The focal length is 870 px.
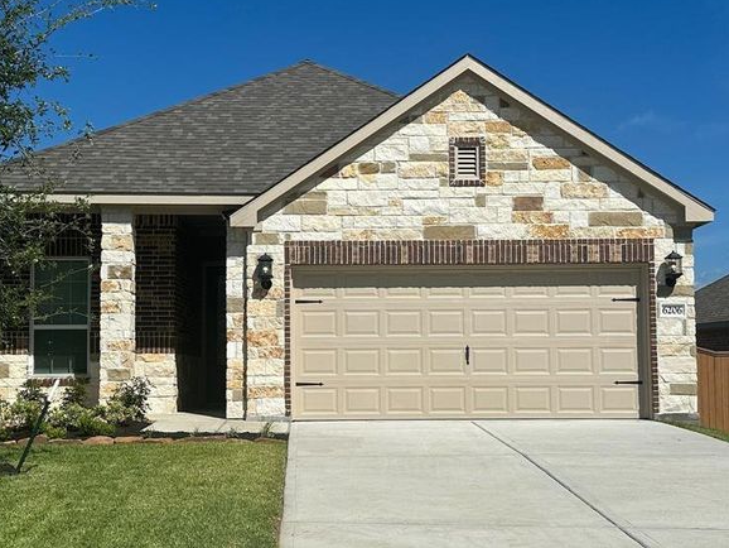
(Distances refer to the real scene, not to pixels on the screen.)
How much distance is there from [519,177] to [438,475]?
587cm

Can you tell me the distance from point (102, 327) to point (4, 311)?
4605 millimetres

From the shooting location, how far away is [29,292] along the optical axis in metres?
9.49

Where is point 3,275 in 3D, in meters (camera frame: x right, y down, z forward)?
(-5.35, 0.03, 12.72)

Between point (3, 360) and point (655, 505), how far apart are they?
35.0 ft

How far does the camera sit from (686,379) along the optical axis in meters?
13.1

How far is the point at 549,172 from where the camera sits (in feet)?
43.4

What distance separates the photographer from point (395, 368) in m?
13.1

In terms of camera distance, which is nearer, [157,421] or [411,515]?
[411,515]

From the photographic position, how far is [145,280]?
14.4m

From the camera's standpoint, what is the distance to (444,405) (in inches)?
516

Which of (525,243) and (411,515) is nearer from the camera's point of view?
(411,515)

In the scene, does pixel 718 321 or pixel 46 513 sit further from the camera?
pixel 718 321

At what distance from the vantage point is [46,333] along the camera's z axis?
560 inches

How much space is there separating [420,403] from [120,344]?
185 inches

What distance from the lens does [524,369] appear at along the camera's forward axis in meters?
13.2

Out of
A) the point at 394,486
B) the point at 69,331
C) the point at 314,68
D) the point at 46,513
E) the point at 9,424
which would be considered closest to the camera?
the point at 46,513

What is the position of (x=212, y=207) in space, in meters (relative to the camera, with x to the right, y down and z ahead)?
(-2.40, -1.05, 13.70)

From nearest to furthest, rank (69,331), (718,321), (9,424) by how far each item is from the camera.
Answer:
(9,424) → (69,331) → (718,321)

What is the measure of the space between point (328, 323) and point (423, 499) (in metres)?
5.73

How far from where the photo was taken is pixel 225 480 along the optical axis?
8.17 meters

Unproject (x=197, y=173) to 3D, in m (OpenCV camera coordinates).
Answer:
(-2.73, -1.64, 14.18)

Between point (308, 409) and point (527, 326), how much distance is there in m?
3.57
